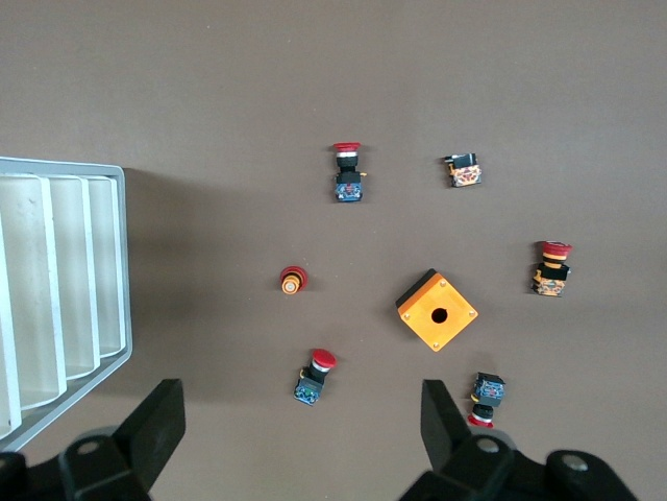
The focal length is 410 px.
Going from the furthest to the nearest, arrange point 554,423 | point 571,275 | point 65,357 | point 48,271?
point 554,423, point 571,275, point 65,357, point 48,271

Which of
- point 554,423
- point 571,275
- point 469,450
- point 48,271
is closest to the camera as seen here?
point 469,450

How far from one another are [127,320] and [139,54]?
37.6cm

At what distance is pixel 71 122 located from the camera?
0.558 m

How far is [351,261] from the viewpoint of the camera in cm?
58.9

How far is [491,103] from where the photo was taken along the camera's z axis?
54.7 centimetres

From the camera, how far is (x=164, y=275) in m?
0.596

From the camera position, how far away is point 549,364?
61.3 centimetres

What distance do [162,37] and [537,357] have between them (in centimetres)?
70.6

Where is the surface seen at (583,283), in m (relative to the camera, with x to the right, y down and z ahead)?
(0.363, 0.041, 0.590)

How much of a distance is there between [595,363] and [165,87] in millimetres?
747

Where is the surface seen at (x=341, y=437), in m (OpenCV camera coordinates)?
(0.008, 0.290, 0.640)

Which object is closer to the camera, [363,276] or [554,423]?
[363,276]

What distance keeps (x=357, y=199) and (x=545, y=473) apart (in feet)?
1.530

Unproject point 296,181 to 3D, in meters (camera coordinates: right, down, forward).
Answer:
(-0.056, -0.104, 0.569)

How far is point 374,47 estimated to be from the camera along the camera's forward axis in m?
0.536

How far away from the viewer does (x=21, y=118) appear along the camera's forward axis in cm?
55.8

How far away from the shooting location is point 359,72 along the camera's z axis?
0.542 metres

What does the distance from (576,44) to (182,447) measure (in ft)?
2.711

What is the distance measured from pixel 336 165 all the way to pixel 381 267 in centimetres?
16.0

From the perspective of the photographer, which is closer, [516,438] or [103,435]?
[103,435]

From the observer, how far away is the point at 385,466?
648 millimetres

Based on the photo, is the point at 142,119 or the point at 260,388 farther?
the point at 260,388
